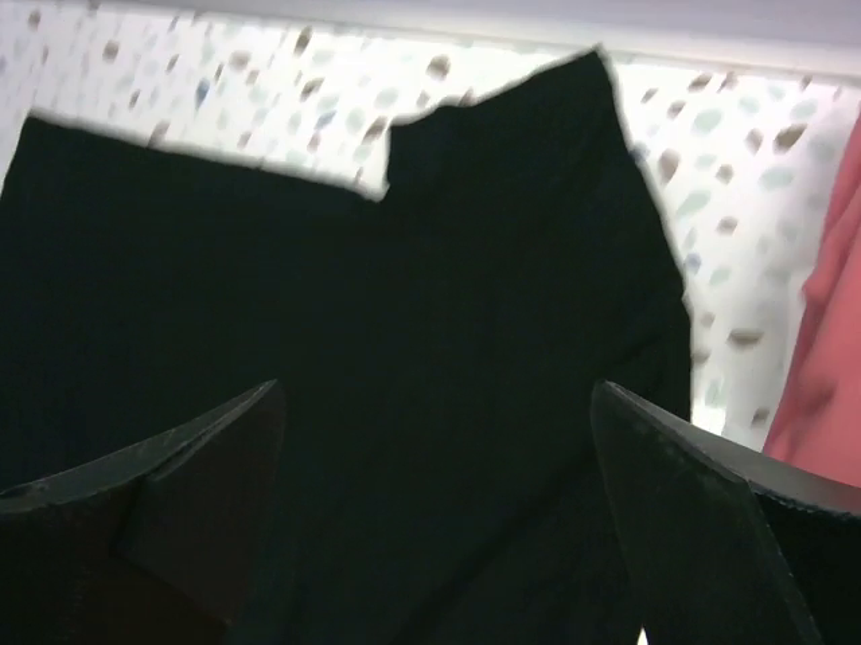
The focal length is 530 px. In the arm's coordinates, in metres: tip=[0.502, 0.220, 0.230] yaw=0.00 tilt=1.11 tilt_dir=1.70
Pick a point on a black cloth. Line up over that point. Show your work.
Black cloth: pixel (440, 323)
Going straight down, the gripper lands at: (520, 423)
Offset right in the picture ~ -0.053 m
Offset up in the picture ~ 0.070 m
Picture right, in the arm's axes = (cos(yaw), sin(yaw)) = (cos(0.00), sin(0.00)) = (1.000, 0.000)
Picture up, in the arm's axes = (-sin(yaw), cos(yaw)) = (0.000, 1.000)
Move = offset right * picture right + offset up * picture up = -0.053 * (1.000, 0.000) + 0.070 * (0.000, 1.000) = (-0.053, 0.070) m
Goal = tip + move = (0.502, 0.220) + (-0.053, 0.070) = (0.449, 0.290) m
Length of the move = sqrt((-0.053)**2 + 0.070**2) = 0.088 m
Lined up before the move (within 0.02 m)? 0.088 >= 0.02, so no
